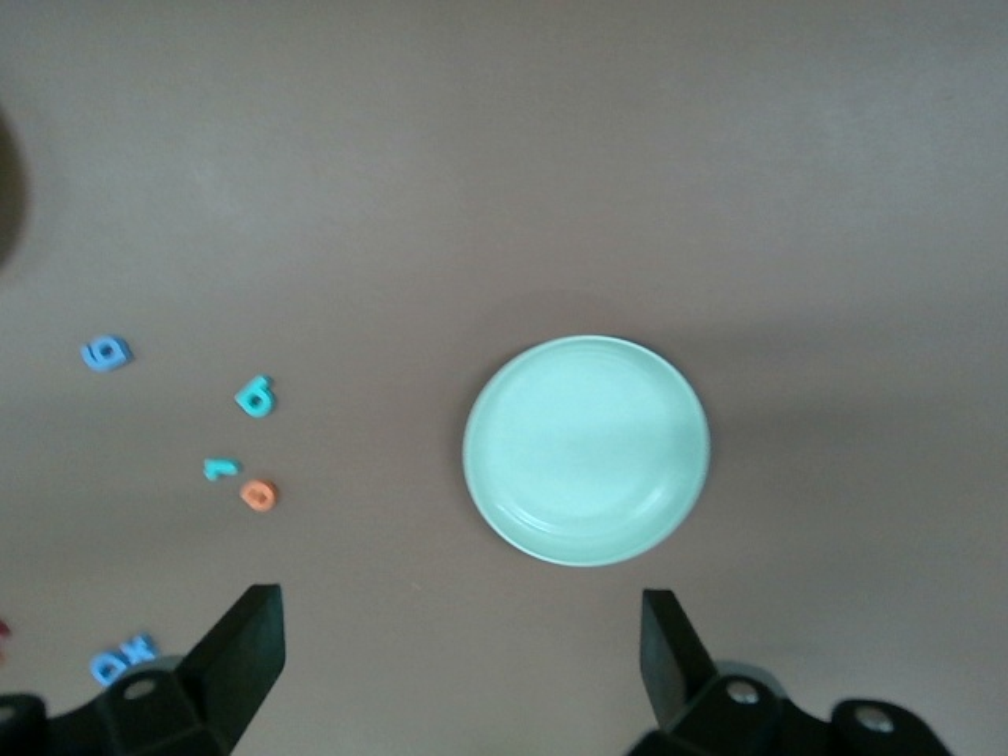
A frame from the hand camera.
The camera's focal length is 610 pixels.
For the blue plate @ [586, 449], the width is 20.1 cm.
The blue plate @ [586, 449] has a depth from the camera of 51.8 cm.
